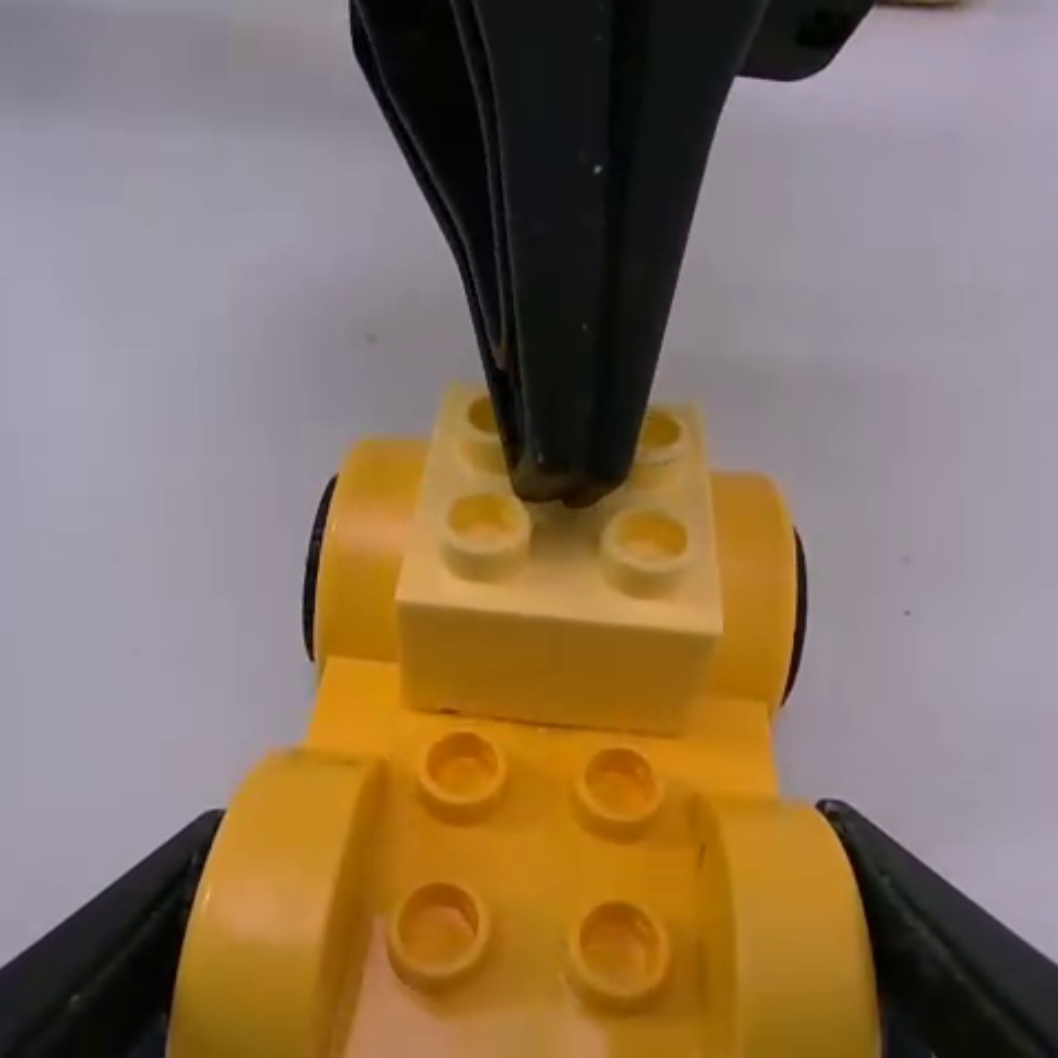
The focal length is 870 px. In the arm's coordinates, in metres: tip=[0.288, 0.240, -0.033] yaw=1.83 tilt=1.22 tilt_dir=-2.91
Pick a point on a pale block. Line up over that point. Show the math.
Pale block: at (556, 649)
Where the gripper would land: (520, 855)
Error right in the picture ≈ 0.003 m
Error up in the picture ≈ 0.011 m
Picture right, in the arm's axes = (cos(yaw), sin(yaw)) = (cos(1.83), sin(1.83)) = (-0.256, 0.967)
Picture up, in the arm's axes = (-sin(yaw), cos(yaw)) = (-0.967, -0.256)
Move = error right × picture right + error up × picture up = 0.003 × (-0.256, 0.967) + 0.011 × (-0.967, -0.256) = (-0.011, 0.000) m
Target = tip + move = (0.288, 0.240) + (-0.011, 0.000) = (0.277, 0.240) m
Distance to move = √((-0.011)² + 0.000²) = 0.011 m
Lined up already (within 0.02 m)? 0.011 < 0.02, so yes
